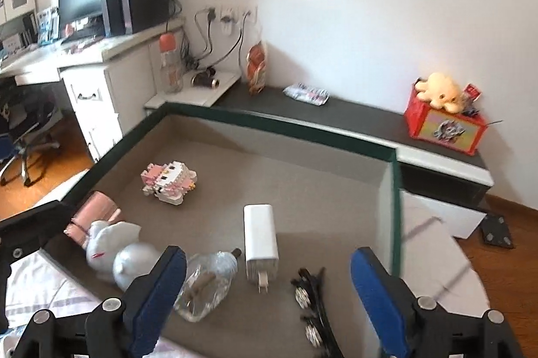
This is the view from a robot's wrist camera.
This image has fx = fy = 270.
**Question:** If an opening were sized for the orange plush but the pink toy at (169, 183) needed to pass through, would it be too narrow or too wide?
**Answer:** too wide

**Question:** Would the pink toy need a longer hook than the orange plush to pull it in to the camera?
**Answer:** no

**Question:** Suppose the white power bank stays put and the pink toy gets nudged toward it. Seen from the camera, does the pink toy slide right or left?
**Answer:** right

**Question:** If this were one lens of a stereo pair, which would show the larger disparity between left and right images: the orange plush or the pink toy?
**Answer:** the pink toy

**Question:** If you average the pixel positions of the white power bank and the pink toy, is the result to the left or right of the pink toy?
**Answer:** right

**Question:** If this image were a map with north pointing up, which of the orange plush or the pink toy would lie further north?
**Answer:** the orange plush

